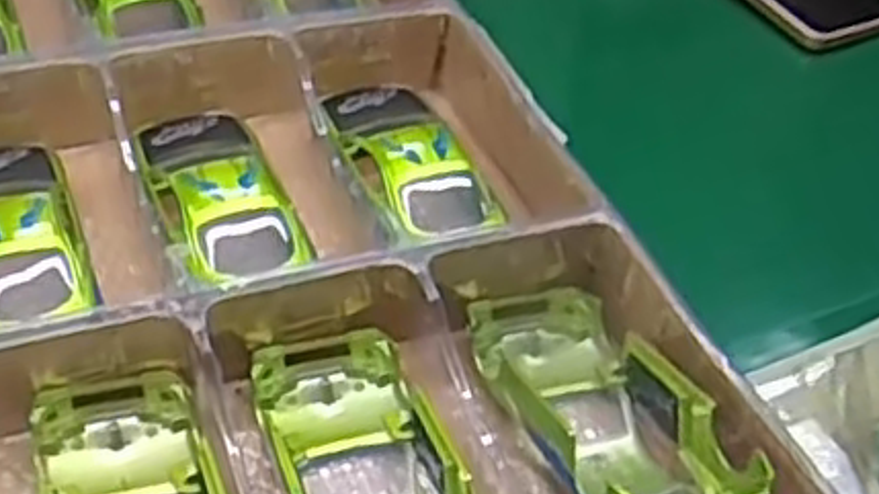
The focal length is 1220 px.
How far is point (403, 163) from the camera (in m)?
0.486
